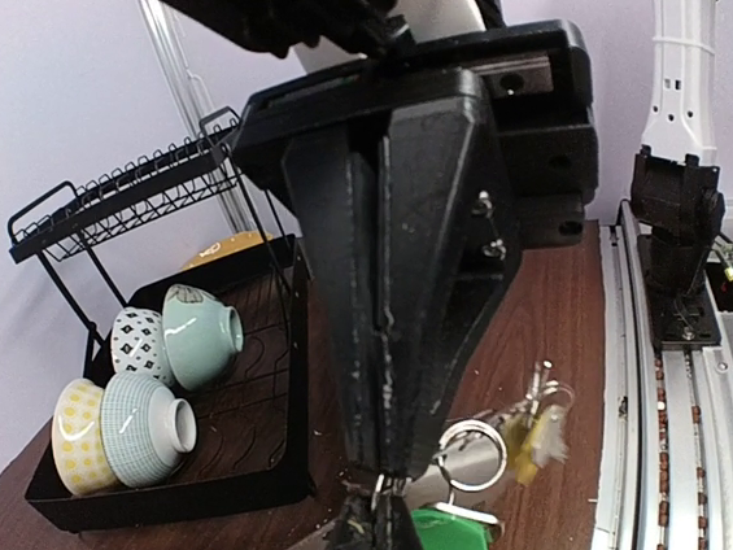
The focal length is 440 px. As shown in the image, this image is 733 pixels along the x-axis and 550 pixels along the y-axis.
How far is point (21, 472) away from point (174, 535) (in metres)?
0.330

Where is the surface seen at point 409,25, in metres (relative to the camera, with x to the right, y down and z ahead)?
(0.010, -0.061, 0.094)

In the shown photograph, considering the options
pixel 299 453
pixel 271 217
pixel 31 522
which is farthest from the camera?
pixel 271 217

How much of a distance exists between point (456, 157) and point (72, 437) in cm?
39.1

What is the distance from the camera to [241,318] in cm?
56.7

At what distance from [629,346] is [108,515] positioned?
19.43 inches

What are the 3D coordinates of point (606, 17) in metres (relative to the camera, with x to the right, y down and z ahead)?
(0.304, -0.332, 0.434)

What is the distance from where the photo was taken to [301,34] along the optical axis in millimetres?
69

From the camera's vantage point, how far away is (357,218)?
0.301 feet

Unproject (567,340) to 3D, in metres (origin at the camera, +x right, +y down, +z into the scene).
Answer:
(0.192, 0.062, 0.384)

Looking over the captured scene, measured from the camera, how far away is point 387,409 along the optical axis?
0.084 m

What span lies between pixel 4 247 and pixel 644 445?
2.569 ft

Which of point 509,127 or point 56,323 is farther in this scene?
point 56,323

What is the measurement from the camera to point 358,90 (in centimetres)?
10.0

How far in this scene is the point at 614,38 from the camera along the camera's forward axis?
17.49 inches

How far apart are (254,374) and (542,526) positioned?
1.084 feet

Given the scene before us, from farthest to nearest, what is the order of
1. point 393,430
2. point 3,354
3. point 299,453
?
point 3,354 > point 299,453 > point 393,430

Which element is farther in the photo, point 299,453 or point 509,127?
point 299,453

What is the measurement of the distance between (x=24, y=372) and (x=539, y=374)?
67.4 centimetres

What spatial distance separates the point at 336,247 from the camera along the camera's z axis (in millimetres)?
92

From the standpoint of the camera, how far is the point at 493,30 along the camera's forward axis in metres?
0.093

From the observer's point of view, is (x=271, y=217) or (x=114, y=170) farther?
(x=271, y=217)

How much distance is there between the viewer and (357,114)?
0.097 m
